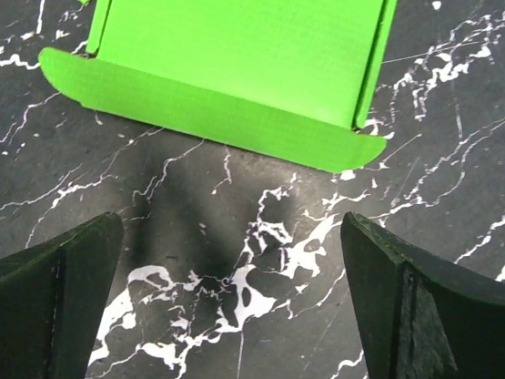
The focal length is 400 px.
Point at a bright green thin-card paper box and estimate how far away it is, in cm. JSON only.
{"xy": [239, 37], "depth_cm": 17.7}
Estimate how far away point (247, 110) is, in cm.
18.0
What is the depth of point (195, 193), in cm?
19.8
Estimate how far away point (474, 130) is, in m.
0.214
